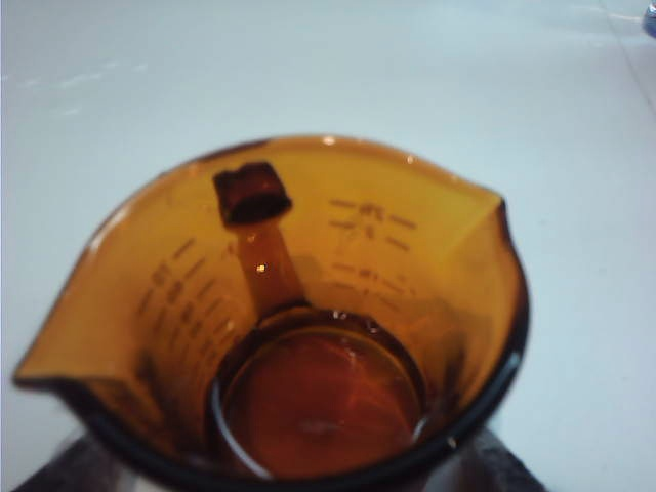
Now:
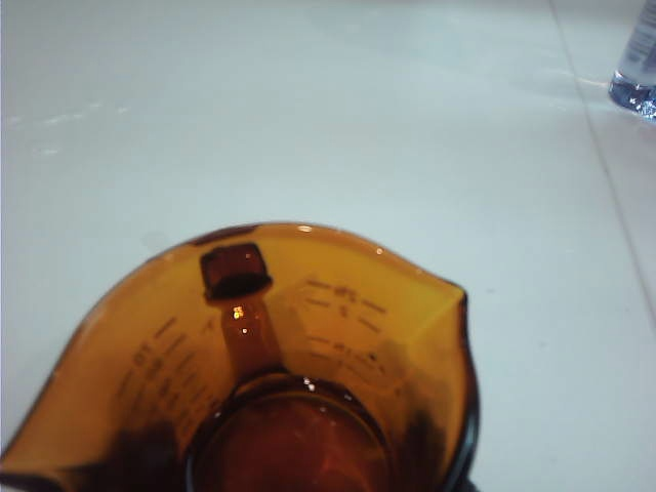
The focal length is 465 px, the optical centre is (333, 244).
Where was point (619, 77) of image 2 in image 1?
[653, 10]
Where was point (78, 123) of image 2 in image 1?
[93, 83]
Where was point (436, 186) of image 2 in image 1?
[467, 124]
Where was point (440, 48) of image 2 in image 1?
out of view
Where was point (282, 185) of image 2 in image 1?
[306, 131]
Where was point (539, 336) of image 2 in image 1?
[589, 266]
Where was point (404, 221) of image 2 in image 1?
[436, 161]
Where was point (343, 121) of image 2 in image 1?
[365, 67]
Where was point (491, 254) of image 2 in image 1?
[531, 188]
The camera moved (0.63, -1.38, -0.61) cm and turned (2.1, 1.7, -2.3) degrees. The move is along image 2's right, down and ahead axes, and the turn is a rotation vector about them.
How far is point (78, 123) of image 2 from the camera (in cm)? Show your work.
Same point in image 1: (93, 83)
Lens distortion: small
Corrected for the turn = (93, 83) rotated by (-2.1, -1.7, 2.3) degrees = (85, 90)
Parallax in y = 90 - 123 = -33 px
Pixels from centre = 90 - 244 = -154 px
Depth = (focal length · move down - pixels from centre · move ahead) / parallax = (465 · (-1.38) - (-154) · (-0.61)) / (-33) = (-641.7 - 93.94) / (-33) = -735.64 / (-33) = 22.3 cm
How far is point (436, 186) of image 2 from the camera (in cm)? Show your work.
Same point in image 1: (467, 124)
Lens distortion: small
Corrected for the turn = (467, 124) rotated by (-2.1, -1.7, 2.3) degrees = (455, 148)
Parallax in y = 148 - 186 = -38 px
Pixels from centre = 148 - 244 = -96 px
Depth = (focal length · move down - pixels from centre · move ahead) / parallax = (465 · (-1.38) - (-96) · (-0.61)) / (-38) = (-641.7 - 58.56) / (-38) = -700.26 / (-38) = 18.4 cm
